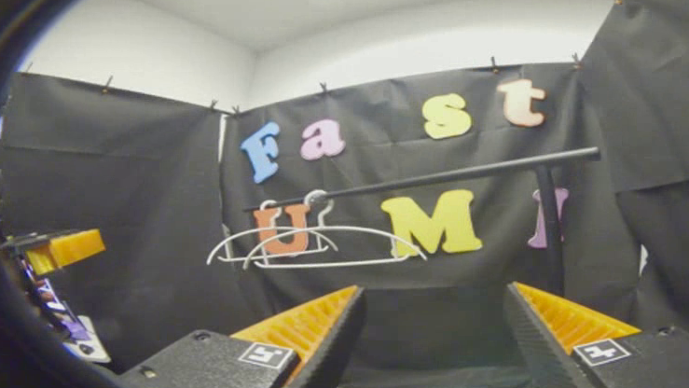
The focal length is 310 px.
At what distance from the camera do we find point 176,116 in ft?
4.736

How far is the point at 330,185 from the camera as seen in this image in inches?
56.31

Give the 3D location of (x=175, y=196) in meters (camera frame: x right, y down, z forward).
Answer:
(-0.840, -0.003, 1.339)

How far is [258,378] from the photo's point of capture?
7.0cm

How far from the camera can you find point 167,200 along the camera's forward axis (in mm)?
1318

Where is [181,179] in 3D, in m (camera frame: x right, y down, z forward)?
(-0.825, -0.093, 1.372)

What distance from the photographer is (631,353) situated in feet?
0.155

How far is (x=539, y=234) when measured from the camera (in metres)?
0.991

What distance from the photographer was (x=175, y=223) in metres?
1.296

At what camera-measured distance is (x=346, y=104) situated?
147.6 cm

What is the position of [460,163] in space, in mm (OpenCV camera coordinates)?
(475, -150, 1205)

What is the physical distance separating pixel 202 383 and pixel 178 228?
145.3 centimetres

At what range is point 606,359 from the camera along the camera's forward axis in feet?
0.166

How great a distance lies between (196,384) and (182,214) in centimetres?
146.9
